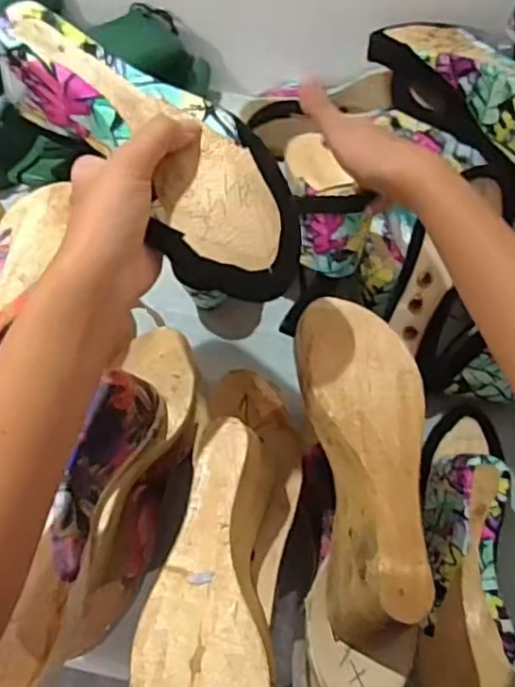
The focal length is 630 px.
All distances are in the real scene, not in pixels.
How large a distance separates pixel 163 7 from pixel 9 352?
65.2 centimetres

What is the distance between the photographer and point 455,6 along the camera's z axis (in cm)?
71.4

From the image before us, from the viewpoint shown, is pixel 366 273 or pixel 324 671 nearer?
pixel 324 671

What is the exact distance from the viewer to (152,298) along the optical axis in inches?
27.90

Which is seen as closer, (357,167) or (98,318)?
(98,318)

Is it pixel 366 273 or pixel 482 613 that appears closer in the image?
pixel 482 613

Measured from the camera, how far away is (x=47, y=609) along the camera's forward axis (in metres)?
0.37

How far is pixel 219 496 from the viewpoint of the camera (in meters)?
0.40

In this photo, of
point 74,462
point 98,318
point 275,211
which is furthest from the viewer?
point 74,462

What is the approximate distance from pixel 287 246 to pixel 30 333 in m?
0.15

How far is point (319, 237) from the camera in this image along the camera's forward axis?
582 mm

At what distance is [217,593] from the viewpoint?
0.37 metres

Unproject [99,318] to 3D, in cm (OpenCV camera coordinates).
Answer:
(-8.2, -1.3, 32.9)

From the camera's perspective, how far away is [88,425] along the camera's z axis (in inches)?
16.31

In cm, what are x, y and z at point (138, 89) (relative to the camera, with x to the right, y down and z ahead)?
(-6.7, -14.3, 35.9)

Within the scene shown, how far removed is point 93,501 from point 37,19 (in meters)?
0.30

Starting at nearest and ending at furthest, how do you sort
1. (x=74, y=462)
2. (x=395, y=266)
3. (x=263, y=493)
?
(x=74, y=462), (x=263, y=493), (x=395, y=266)

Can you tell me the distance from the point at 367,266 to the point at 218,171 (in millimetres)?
323

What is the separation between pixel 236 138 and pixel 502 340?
199 millimetres

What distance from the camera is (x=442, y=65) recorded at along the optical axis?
628 millimetres

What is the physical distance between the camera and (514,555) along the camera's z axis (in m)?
0.59

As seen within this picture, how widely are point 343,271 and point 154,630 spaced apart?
35.9cm

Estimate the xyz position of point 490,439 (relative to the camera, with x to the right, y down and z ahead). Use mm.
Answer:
(229, 94, 610)
